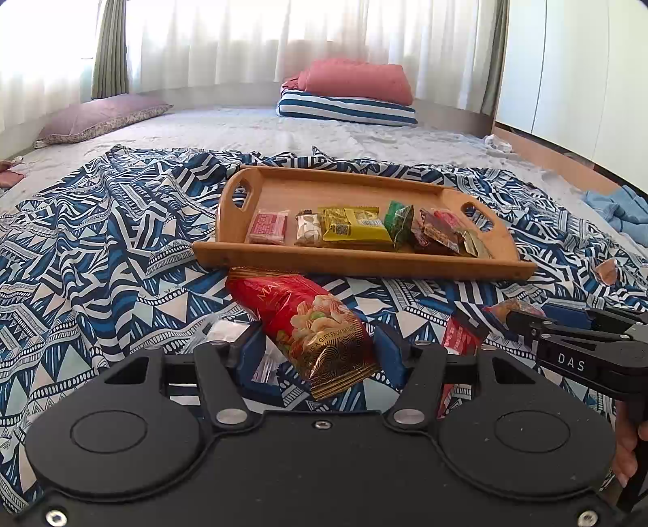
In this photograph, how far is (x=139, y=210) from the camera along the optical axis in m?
0.361

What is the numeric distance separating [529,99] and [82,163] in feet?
6.039

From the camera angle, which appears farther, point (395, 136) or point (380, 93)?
point (380, 93)

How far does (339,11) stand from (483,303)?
1.724 m

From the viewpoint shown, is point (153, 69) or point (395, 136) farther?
point (153, 69)

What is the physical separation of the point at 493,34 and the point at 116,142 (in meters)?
2.117

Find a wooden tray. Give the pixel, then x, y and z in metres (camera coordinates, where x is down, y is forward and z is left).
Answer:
[361, 260], at (0.004, 0.281, -0.036)

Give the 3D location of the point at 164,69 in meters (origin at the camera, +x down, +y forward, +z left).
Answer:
(-1.065, 1.322, 0.906)

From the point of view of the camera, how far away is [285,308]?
0.465 ft

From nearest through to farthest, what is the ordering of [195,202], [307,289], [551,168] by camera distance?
[307,289] → [195,202] → [551,168]

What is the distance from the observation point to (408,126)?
132.4 centimetres

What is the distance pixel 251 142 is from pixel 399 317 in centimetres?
66.0

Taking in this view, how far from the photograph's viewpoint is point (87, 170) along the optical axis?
50.1 centimetres

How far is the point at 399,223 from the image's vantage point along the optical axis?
1.052 ft

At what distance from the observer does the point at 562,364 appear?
0.433 feet

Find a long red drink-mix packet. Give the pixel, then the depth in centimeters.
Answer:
[458, 345], 19.9 centimeters

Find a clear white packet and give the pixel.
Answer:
(227, 333)

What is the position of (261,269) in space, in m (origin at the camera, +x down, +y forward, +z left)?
(0.013, 0.278, 0.056)

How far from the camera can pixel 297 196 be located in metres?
0.426

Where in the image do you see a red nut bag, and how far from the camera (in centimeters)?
[312,324], 13.4 centimeters

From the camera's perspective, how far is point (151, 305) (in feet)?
0.706
